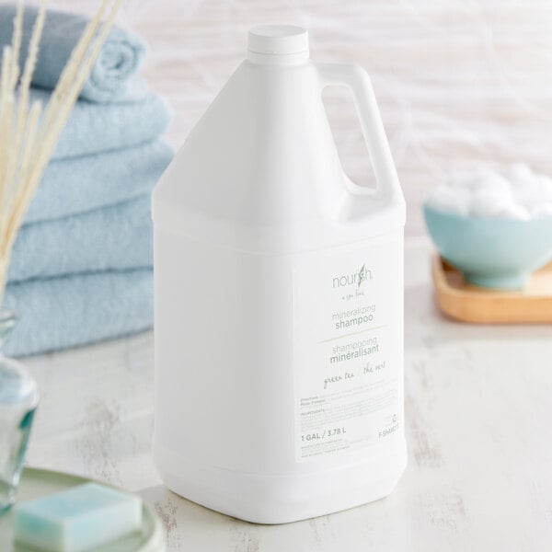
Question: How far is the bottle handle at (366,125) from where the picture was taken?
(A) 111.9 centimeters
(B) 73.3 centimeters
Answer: (A) 111.9 centimeters

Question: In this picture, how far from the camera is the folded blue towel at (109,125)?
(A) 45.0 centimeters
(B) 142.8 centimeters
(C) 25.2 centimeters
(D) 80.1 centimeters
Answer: (B) 142.8 centimeters

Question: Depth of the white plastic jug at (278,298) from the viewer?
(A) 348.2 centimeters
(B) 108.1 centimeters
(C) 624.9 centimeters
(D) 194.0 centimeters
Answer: (B) 108.1 centimeters

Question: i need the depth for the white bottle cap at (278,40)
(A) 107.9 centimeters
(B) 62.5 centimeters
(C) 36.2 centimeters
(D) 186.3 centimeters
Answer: (A) 107.9 centimeters

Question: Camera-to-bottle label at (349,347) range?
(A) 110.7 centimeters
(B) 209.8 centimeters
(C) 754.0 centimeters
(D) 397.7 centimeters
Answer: (A) 110.7 centimeters

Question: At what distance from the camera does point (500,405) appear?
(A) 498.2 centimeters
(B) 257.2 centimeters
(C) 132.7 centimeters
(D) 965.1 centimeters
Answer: (C) 132.7 centimeters

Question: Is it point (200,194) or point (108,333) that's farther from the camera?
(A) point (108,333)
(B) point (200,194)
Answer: (A) point (108,333)

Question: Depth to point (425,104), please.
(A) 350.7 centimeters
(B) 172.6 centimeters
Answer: (B) 172.6 centimeters

